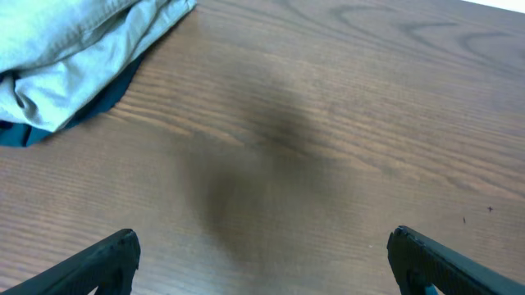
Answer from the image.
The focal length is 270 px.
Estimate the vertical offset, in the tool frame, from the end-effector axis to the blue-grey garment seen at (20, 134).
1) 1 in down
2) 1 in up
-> 1) 1 in down
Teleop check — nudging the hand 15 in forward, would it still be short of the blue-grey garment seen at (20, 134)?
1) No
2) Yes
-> 1) No
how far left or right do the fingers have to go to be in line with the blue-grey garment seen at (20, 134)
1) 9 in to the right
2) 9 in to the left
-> 2) 9 in to the left
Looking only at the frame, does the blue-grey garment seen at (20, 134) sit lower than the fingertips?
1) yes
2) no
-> 2) no
